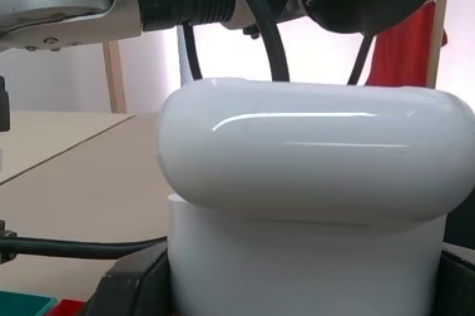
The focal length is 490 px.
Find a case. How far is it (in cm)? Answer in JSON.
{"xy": [316, 213], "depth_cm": 7.6}
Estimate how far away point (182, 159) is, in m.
0.073
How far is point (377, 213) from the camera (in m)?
0.075
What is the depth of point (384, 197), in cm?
7.3
